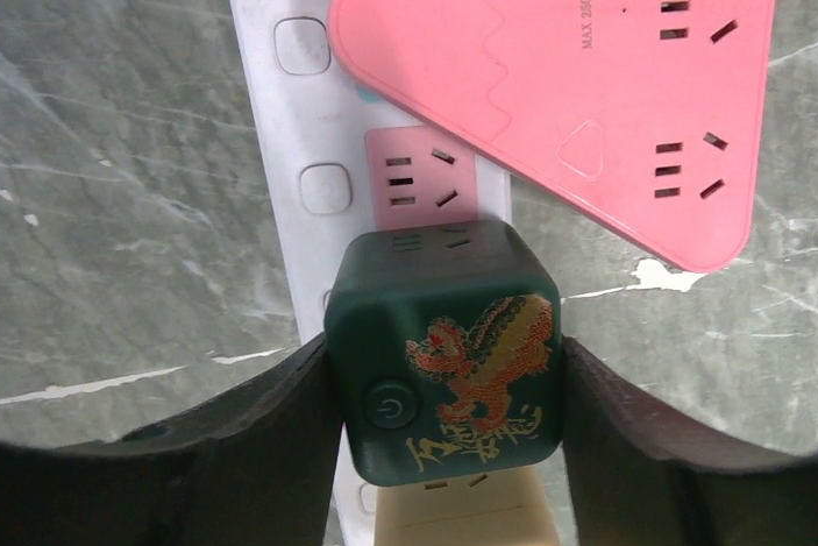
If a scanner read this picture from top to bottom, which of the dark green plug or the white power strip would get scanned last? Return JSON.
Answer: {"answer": "the dark green plug"}
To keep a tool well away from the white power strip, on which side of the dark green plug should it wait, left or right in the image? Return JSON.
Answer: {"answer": "right"}
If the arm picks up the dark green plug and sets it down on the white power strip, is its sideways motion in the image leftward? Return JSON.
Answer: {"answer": "yes"}
